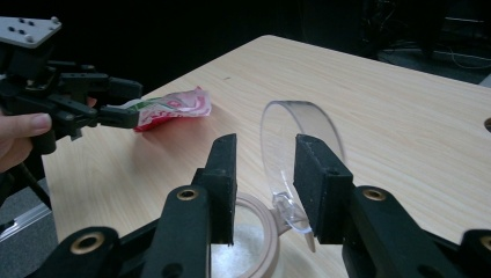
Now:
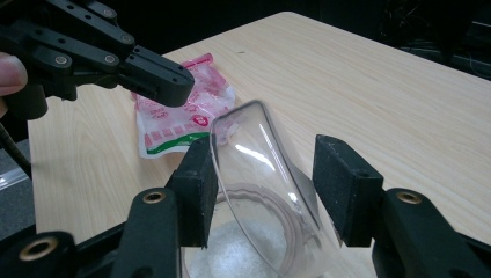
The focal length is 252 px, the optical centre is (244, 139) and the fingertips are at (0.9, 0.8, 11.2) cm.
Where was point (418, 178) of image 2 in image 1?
[387, 172]
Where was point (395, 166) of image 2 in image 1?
[367, 163]
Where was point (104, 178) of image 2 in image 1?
[116, 206]
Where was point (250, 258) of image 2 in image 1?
[241, 253]
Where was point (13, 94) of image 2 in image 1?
[42, 134]
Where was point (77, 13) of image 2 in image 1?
[76, 76]
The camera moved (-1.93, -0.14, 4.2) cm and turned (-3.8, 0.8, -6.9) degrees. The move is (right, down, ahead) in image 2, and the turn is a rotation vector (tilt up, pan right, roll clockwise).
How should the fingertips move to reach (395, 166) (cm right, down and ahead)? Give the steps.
Same point in image 1: (367, 163)
Lens distortion: small
Without the rotation = (367, 163) rotated by (3.8, -0.8, 6.9) degrees = (359, 160)
Parallax in x = 359 − 395 = -36 px
Pixels from centre = 359 − 244 = 115 px
Depth = (focal length × move right − pixels from centre × move ahead) / parallax = (252 × (-1.93) − 115 × 4.2) / (-36) = (-486.36 − 483) / (-36) = -969.36 / (-36) = 26.9 cm
Right of the camera ≈ 16.3 cm
Down from the camera ≈ 2.9 cm
From the fingertips = (right, down, depth) − fingertips = (16.3, 2.9, 26.9) − (0.9, 0.8, 11.2) = (15.4, 2.1, 15.7) cm
Would the fingertips close on that exact spot? no
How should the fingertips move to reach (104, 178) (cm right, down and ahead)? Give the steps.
Same point in image 1: (116, 206)
Lens distortion: small
Without the rotation = (116, 206) rotated by (3.8, -0.8, 6.9) degrees = (107, 173)
Parallax in y = 173 − 178 = -5 px, too small to triangulate
Estimated depth ≈ 30.3 cm
Right of the camera = (x − centre x) × depth / focal length = (104 − 244) × 30.3 / 252 = -16.8 cm
Down from the camera = (y − centre y) × depth / focal length = (178 − 139) × 30.3 / 252 = 4.7 cm
From the fingertips = (right, down, depth) − fingertips = (-16.8, 4.7, 30.3) − (0.9, 0.8, 11.2) = (-17.7, 3.9, 19.1) cm
Would the fingertips close on that exact spot? no
